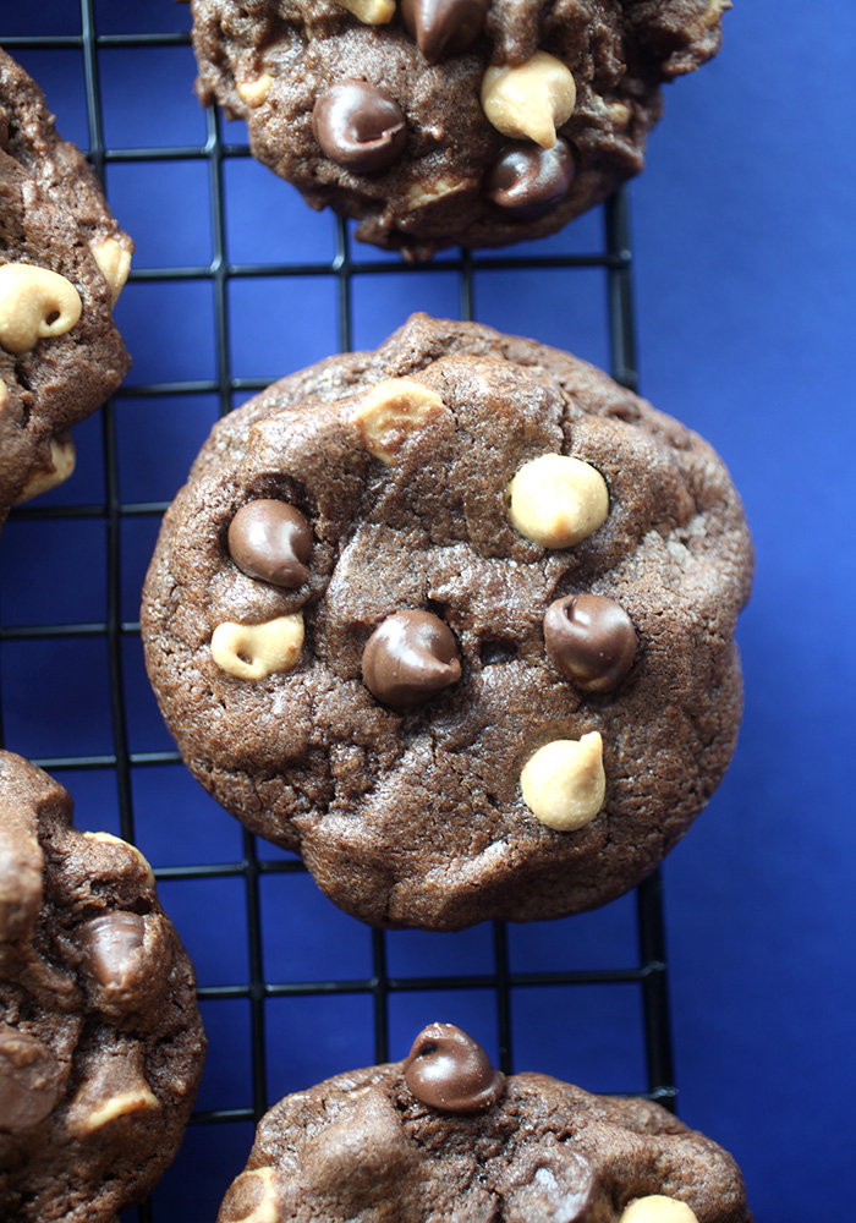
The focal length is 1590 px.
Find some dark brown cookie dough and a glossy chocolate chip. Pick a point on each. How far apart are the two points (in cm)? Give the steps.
Dark brown cookie dough: pixel (450, 555), depth ≈ 17.9 cm
Glossy chocolate chip: pixel (451, 1071), depth ≈ 17.2 cm
Offset in the image plane ≈ 5.6 cm
Depth offset = 17.9 − 17.2 = 0.7 cm
Distance = √(offset in the image plane² + depth offset²) = √(5.6² + 0.7²) = 5.6 cm
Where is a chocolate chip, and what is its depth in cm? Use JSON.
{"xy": [590, 641], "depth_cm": 17.2}
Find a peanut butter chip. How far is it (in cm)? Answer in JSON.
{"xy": [558, 500], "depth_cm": 17.3}
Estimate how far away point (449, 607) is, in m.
0.178
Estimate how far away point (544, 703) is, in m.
0.177
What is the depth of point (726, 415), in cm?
22.6
